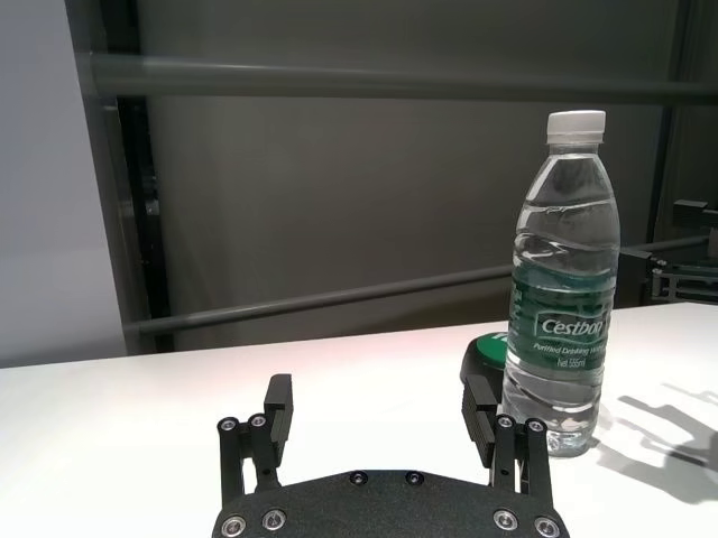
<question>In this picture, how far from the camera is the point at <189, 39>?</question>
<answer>73 centimetres.</answer>
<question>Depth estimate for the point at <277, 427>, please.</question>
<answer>15 centimetres.</answer>
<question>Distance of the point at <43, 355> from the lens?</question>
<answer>45 centimetres.</answer>
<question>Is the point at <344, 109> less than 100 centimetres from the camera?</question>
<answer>Yes.</answer>
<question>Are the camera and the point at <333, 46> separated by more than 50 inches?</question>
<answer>No.</answer>
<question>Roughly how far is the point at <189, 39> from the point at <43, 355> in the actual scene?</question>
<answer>56 centimetres.</answer>
